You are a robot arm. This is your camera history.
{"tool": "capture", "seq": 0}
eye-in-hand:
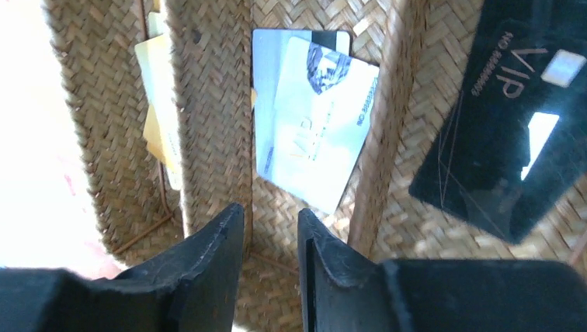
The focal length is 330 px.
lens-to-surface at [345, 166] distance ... 179mm
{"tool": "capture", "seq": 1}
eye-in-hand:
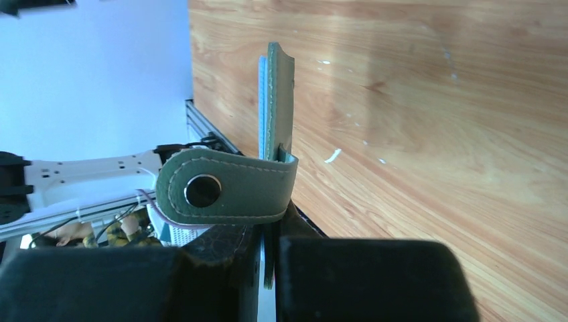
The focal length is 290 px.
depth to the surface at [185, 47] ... 755mm
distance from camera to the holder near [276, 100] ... 113mm
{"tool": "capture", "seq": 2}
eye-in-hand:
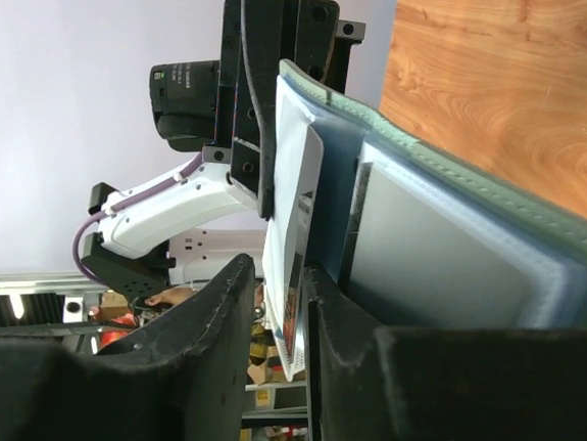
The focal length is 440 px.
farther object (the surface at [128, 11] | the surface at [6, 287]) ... the surface at [6, 287]
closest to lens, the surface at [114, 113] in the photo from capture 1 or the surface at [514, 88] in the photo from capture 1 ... the surface at [514, 88] in the photo from capture 1
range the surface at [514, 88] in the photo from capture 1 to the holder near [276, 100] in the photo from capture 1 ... 164mm
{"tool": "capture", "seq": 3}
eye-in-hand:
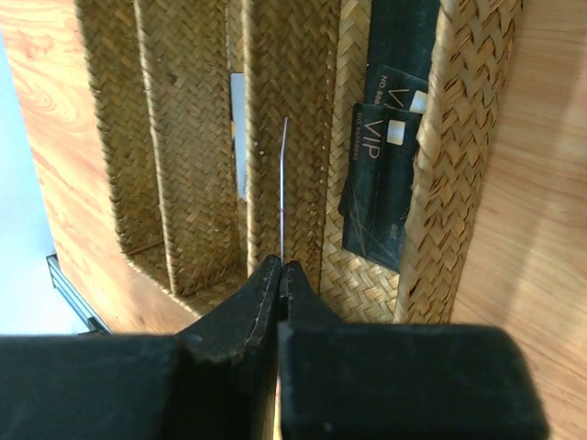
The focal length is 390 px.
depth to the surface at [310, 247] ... 239mm
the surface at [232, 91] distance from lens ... 263mm
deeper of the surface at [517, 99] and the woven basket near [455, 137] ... the surface at [517, 99]
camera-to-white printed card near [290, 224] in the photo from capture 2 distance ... 146mm
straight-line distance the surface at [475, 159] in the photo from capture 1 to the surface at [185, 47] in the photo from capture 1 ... 736mm
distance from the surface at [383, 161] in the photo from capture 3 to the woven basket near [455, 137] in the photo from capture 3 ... 66mm
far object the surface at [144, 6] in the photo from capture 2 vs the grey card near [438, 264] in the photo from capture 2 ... the surface at [144, 6] in the photo from capture 2
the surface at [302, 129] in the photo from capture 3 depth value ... 200mm
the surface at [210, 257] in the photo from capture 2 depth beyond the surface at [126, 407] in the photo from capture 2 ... 485mm
